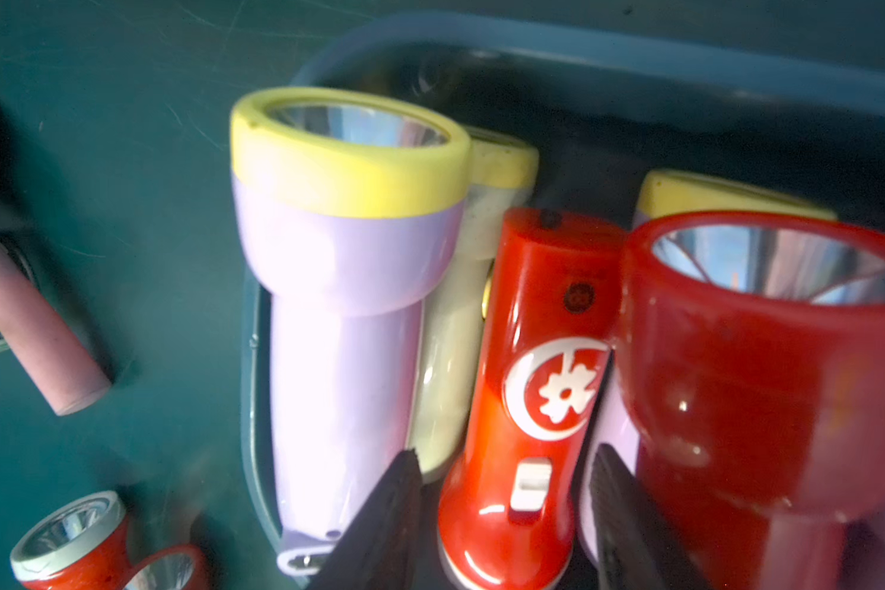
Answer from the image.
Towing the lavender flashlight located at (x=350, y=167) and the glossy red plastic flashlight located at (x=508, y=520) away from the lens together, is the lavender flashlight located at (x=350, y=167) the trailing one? Yes
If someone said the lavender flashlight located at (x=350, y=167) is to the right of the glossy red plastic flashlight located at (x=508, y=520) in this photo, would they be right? No
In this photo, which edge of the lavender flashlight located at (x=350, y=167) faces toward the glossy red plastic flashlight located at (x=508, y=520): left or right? Right
